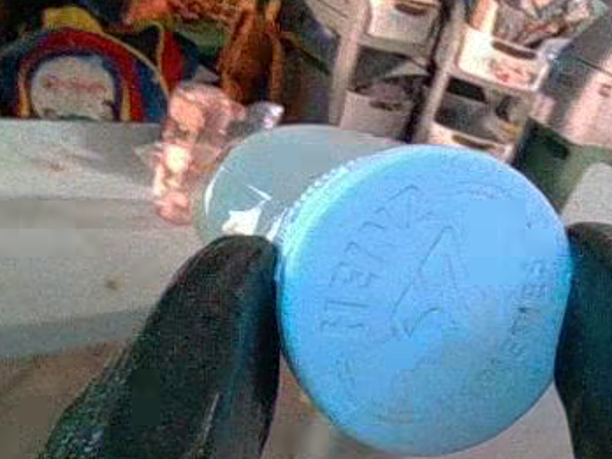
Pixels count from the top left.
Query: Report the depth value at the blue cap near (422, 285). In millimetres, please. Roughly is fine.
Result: 87
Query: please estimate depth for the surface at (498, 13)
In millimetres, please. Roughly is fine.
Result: 1365
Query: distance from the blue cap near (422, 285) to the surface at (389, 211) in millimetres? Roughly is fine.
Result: 10
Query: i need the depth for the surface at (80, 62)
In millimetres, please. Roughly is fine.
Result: 1285
